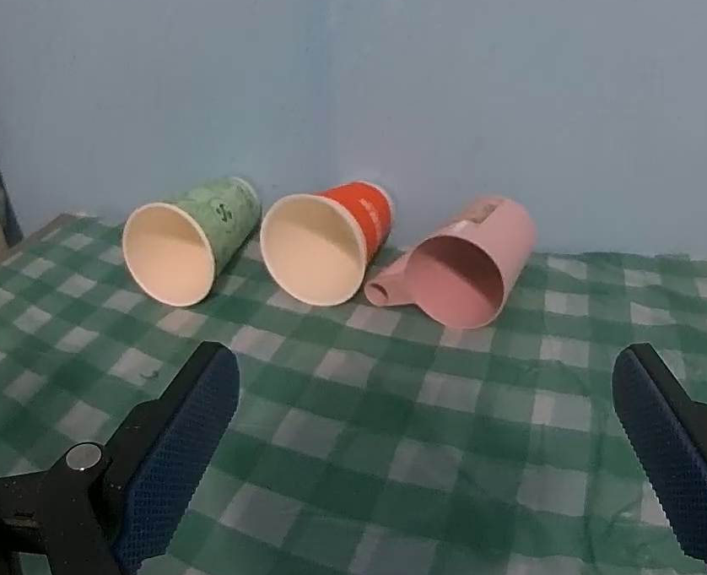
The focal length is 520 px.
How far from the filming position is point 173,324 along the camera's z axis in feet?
1.286

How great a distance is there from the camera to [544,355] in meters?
0.335

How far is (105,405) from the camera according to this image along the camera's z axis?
0.314 m

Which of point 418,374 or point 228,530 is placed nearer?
point 228,530

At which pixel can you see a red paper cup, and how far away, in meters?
(326, 246), 0.418 meters

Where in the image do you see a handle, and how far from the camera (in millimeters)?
(392,284), 388 millimeters

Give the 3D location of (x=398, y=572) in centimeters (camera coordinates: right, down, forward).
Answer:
(1.6, 13.2, 21.5)

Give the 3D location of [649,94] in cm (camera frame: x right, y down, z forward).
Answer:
(24.1, -15.4, 35.6)

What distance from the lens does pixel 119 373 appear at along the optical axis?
343 millimetres

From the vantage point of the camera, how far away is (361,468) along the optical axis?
0.892 ft

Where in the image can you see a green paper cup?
(191, 250)

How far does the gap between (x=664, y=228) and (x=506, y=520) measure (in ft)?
1.056

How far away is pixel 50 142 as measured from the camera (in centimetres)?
55.7

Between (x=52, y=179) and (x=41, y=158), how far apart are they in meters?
0.032

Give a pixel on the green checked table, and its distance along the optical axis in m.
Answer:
[448,465], 0.267 m

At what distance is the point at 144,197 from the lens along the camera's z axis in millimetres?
553

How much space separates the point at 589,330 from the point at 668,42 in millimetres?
242

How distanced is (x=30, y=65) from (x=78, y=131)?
0.374ft

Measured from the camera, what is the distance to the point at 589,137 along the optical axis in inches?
15.38

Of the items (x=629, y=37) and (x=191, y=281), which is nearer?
(x=629, y=37)

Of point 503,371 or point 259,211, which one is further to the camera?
point 259,211
